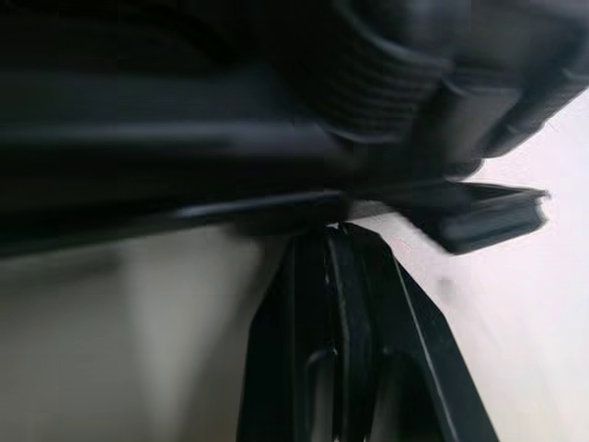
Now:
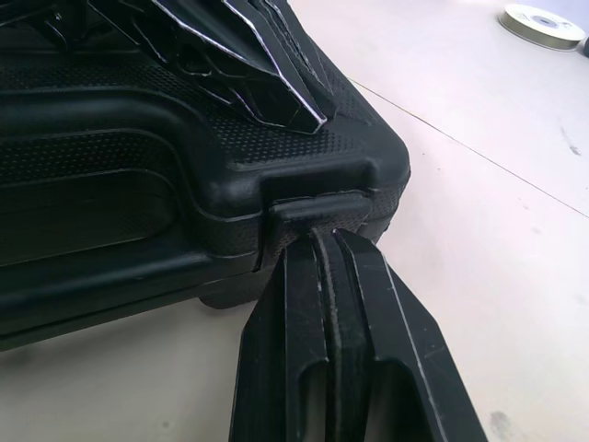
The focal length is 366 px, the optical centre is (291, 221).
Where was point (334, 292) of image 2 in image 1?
on the gripper
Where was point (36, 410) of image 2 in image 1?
out of view
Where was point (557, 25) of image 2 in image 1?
out of view
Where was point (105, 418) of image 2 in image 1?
out of view
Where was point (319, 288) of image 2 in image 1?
on the gripper
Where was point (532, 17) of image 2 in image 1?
out of view
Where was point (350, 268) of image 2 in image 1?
on the gripper
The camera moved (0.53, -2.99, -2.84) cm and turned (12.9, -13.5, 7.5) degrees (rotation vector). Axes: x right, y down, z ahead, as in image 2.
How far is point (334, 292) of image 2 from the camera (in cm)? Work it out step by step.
In image 1: it moves with the camera, so can't triangulate
Estimated depth ≈ 6.7 cm
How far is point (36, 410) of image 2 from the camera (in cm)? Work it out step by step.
In image 1: out of view, so can't triangulate
Estimated depth ≈ 8.8 cm
